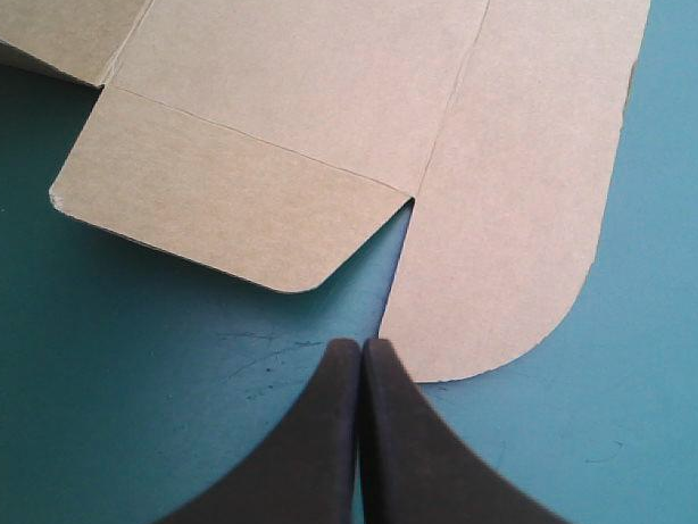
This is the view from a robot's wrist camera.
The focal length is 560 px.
The additional distance from the camera to the surface at (x=416, y=412), beyond the surface at (x=279, y=507), is 2.6 centimetres.
The depth offset of the surface at (x=343, y=375) relative to the surface at (x=488, y=497) is 3.3 centimetres.
By my estimate, the surface at (x=441, y=450) is 7.9 centimetres from the camera.
The estimated distance from the surface at (x=488, y=497) to the surface at (x=279, y=507) is 2.4 centimetres.
Taking depth into account, the surface at (x=416, y=412) and the surface at (x=223, y=483) are 3.3 centimetres apart.
